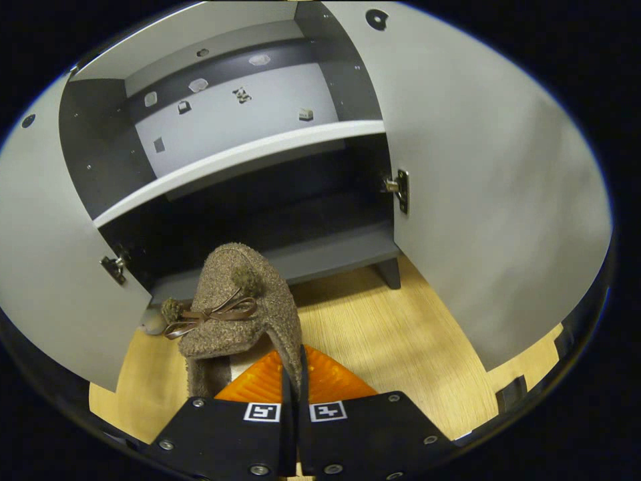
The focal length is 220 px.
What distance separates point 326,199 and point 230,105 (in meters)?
0.36

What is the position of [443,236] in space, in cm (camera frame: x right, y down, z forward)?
(13.3, -0.6, 20.1)

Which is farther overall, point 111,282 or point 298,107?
point 298,107

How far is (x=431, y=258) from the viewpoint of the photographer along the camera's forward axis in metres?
0.24

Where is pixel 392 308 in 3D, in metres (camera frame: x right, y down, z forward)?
(0.141, 0.144, 0.369)

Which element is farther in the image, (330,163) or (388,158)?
(330,163)

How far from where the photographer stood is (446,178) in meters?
0.17

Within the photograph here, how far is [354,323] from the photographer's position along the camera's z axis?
359 millimetres

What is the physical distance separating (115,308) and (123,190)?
27.6 centimetres

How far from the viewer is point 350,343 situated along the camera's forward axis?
32.4 centimetres

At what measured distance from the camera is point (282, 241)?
0.40m

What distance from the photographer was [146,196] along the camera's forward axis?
7.93 inches

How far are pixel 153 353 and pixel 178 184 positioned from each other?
499 millimetres

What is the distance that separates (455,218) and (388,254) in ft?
0.52

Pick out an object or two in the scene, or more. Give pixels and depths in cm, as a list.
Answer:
- floor [397, 347]: 29.8 cm

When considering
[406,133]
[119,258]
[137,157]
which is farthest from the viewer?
[137,157]

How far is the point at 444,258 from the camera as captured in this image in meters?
0.21

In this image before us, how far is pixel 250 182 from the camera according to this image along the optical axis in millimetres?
501
